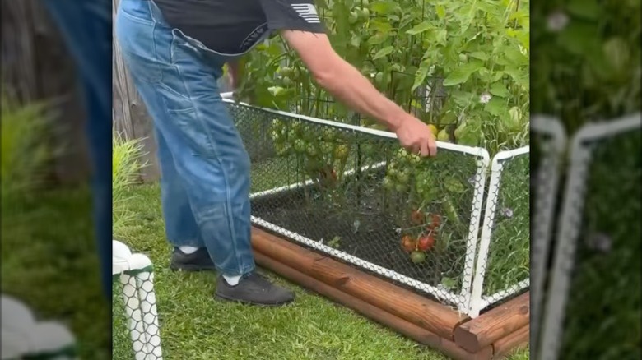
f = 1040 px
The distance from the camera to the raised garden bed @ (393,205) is 4.06 metres.
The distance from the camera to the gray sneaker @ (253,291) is 3.68 metres.
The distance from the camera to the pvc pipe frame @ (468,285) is 4.13 metres.
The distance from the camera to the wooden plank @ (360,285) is 3.99 metres.
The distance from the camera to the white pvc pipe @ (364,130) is 3.74 metres.
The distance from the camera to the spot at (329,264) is 3.98 metres.
